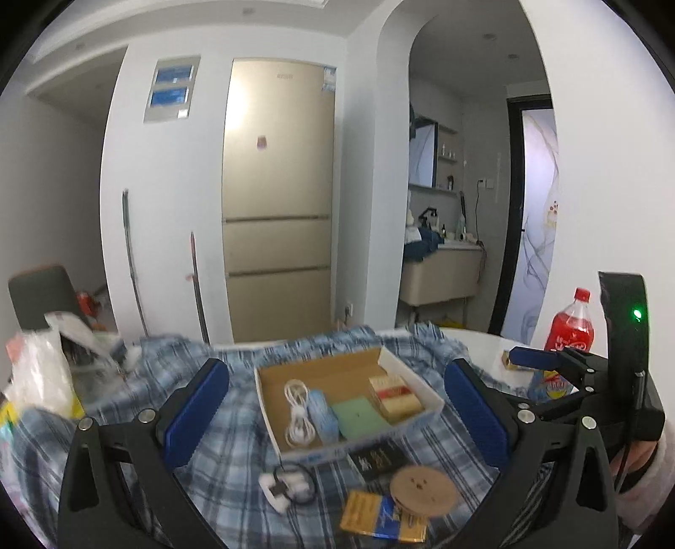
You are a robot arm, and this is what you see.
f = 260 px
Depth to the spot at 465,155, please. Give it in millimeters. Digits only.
2019
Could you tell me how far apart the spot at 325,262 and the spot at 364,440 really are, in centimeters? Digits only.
107.2
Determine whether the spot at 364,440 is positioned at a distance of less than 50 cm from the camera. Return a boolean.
true
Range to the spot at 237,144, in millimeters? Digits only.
966
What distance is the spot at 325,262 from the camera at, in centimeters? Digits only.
129.9
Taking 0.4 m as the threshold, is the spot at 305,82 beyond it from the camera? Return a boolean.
true
